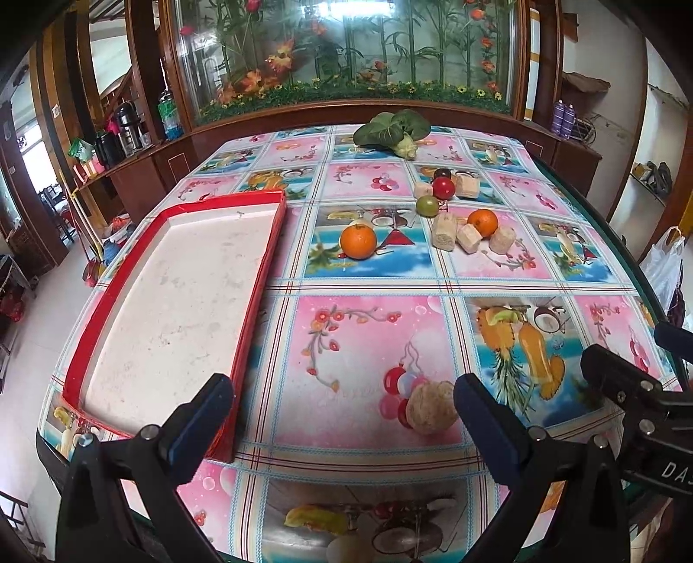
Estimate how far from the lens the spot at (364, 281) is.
237 mm
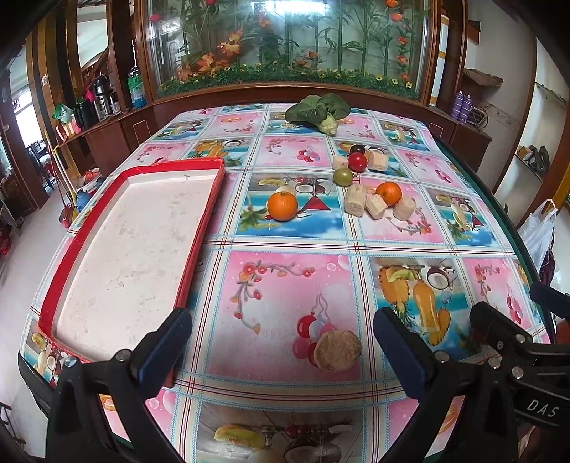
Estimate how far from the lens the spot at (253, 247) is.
227 mm
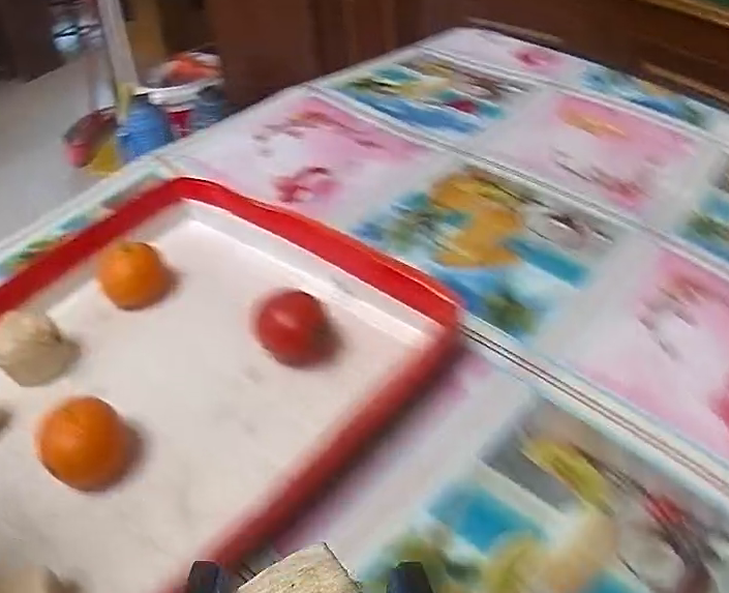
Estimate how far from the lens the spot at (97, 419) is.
221 mm
